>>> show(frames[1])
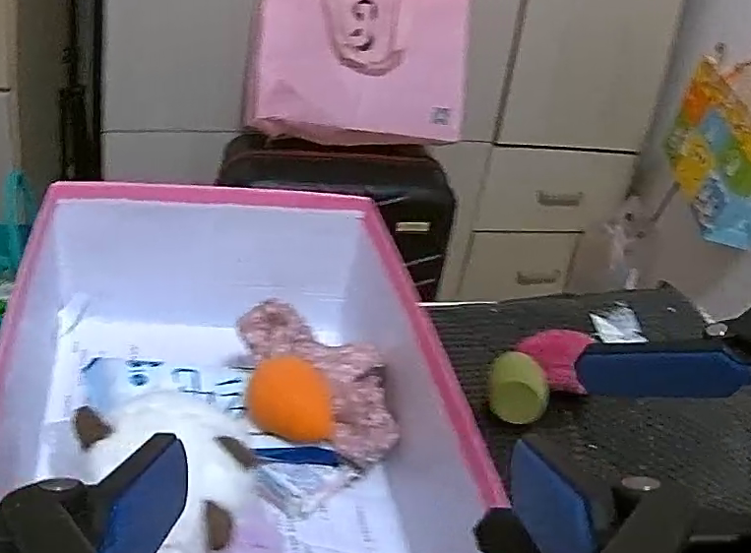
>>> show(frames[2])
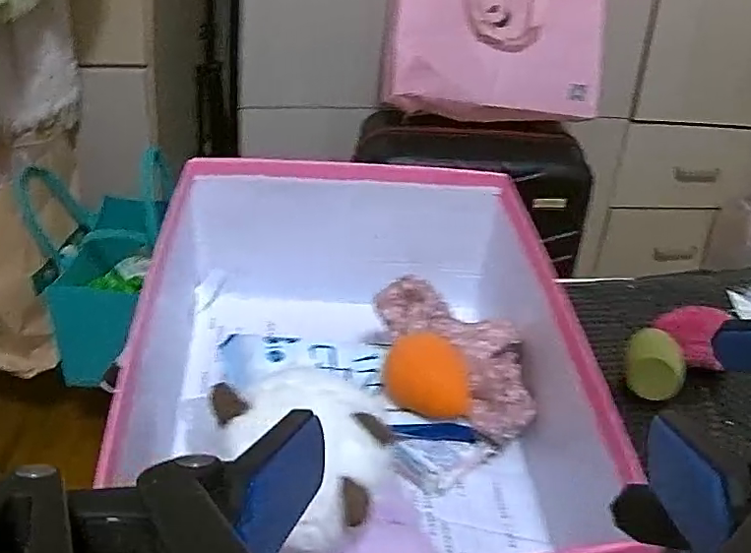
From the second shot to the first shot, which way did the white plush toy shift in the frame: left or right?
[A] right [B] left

[B] left

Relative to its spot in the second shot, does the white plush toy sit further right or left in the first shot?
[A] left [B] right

[A] left

